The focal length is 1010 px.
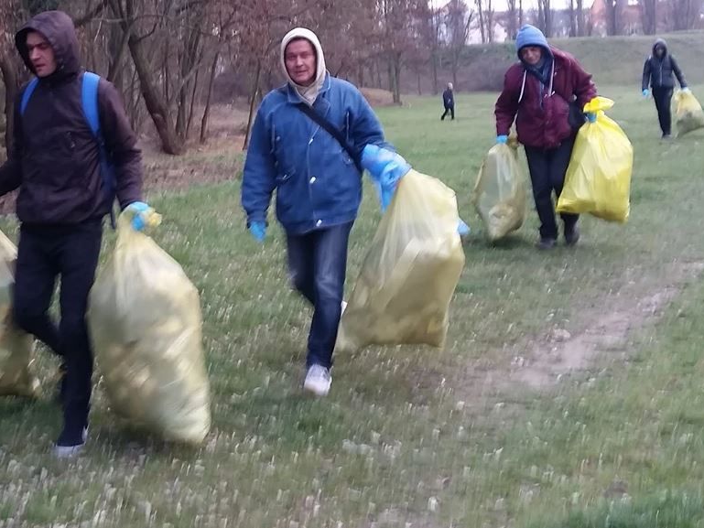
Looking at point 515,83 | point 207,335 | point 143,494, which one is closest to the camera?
point 143,494

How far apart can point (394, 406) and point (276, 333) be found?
1493 mm

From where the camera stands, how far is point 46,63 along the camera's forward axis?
13.4 feet

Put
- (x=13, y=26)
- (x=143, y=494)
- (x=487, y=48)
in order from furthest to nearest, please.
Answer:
(x=487, y=48) → (x=13, y=26) → (x=143, y=494)

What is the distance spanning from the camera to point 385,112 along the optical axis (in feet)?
149

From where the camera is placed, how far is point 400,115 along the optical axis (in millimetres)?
41112

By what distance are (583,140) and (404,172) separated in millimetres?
3465

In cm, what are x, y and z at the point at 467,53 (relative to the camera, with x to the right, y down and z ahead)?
(846, -1544, 7445)

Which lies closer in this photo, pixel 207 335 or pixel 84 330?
pixel 84 330

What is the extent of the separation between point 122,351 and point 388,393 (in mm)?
1581

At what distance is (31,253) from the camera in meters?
4.30

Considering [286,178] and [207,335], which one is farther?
[207,335]

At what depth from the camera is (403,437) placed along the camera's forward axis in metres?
4.56

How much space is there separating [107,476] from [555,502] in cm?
173

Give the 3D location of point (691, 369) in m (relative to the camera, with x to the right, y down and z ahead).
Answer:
(1.81, 0.56, 5.41)

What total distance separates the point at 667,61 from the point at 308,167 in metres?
13.7

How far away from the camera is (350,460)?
4.25m

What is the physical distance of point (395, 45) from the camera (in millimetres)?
51114

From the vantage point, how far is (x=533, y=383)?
5380 mm

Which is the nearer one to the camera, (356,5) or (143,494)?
(143,494)

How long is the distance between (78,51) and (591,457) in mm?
2712

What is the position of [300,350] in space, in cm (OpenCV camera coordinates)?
(-30, 50, 595)

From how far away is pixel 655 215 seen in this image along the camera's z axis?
10316 mm
